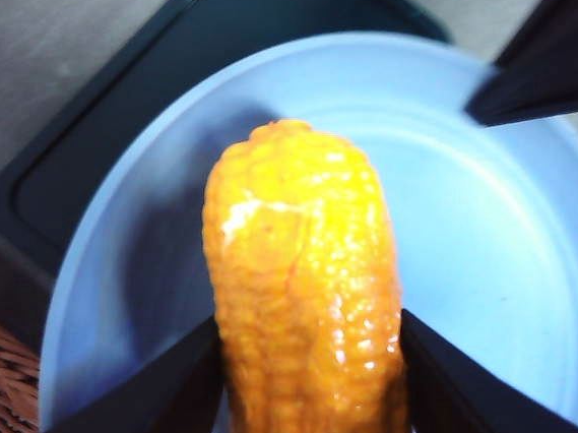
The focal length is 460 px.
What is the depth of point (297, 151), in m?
0.098
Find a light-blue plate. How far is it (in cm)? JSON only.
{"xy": [510, 217], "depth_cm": 18.0}
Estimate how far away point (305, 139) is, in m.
0.100
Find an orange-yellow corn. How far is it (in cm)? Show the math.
Position in the image: (300, 248)
Opposite edges: (215, 302), (397, 281)
Size in pixels = sqrt((397 - 215)^2 + (302 - 281)^2) = 183 px
True size: about 3.9 cm
Distance = focal length * true size / size in pixels = 460 * 3.9 / 183 = 9.8 cm
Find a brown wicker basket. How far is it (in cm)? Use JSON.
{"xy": [8, 365], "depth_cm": 18.9}
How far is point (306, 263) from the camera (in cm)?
9.0
